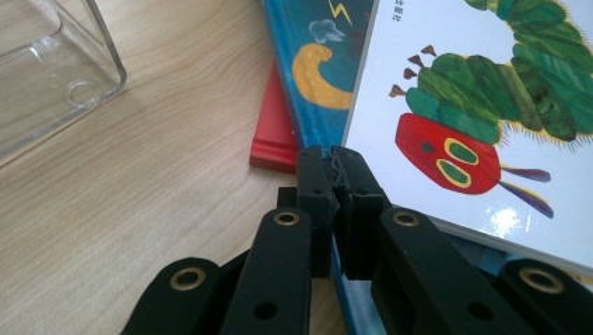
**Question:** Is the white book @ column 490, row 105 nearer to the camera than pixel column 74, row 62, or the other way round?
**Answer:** the white book @ column 490, row 105

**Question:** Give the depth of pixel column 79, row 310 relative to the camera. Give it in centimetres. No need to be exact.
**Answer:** 11 cm

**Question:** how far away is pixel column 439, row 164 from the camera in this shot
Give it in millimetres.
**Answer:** 100 mm

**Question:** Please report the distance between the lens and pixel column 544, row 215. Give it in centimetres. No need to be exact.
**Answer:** 11 cm

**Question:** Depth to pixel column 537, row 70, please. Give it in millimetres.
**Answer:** 140 mm

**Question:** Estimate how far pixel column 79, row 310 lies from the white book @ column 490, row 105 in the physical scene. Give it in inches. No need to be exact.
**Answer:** 7 in

